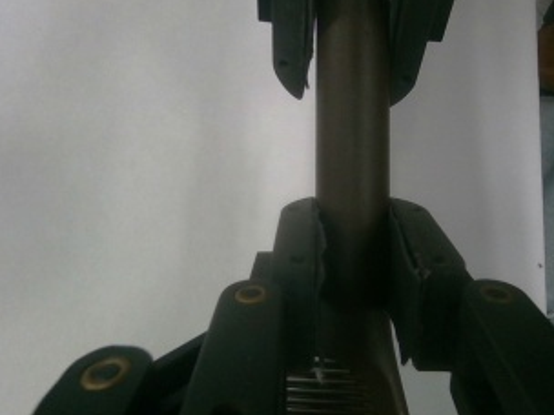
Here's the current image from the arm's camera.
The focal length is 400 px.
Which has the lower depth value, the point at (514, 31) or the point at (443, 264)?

The point at (443, 264).

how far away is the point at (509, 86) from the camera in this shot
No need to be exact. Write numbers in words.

Seven inches.

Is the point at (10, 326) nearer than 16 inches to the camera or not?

Yes.

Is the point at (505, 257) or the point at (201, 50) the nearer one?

The point at (505, 257).

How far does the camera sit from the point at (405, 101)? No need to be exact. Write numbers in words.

Seven inches.

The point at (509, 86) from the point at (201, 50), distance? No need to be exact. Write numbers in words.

Six inches.

